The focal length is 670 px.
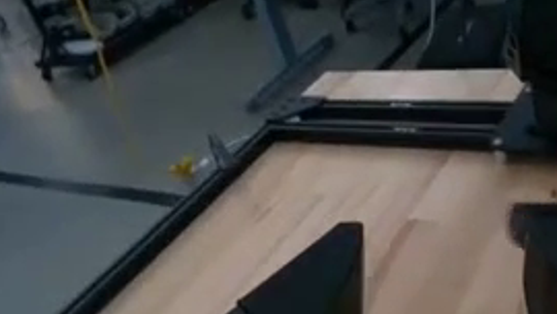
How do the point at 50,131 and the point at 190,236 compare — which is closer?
the point at 190,236

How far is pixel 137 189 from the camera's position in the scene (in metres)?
3.041

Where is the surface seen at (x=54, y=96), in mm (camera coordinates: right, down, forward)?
(-1383, -387, 4515)

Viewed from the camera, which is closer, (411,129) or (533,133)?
(533,133)

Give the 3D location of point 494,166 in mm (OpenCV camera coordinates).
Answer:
(223, 10, 667)

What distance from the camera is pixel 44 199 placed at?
325.1 centimetres

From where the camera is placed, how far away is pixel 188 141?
3302 millimetres

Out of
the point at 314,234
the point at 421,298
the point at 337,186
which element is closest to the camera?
the point at 421,298

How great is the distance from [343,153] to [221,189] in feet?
0.487

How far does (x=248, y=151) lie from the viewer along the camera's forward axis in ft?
2.785

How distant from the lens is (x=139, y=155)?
334.1 centimetres

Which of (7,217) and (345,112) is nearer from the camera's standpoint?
(345,112)

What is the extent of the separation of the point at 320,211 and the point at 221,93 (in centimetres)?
305.0

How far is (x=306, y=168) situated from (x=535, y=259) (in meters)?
0.695

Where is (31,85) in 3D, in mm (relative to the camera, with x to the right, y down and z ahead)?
(-1618, -480, 4814)

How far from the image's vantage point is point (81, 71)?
480.5 centimetres

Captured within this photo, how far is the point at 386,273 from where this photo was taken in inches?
22.96

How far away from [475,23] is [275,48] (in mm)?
1067

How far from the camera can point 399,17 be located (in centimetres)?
373.8

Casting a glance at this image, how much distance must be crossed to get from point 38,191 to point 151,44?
6.166ft

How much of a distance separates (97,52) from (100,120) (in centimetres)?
75.0

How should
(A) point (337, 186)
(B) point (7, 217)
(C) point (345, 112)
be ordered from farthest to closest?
(B) point (7, 217) → (C) point (345, 112) → (A) point (337, 186)

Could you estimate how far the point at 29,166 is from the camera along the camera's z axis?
3653 millimetres
